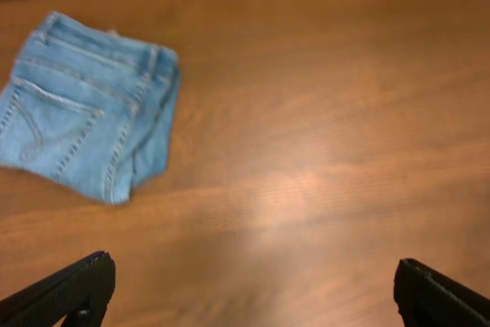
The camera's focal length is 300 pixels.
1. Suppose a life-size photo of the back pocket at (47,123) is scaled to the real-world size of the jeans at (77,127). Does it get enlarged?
yes
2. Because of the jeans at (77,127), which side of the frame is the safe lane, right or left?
right
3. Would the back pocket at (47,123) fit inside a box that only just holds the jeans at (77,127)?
yes
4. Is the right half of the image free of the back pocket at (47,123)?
yes
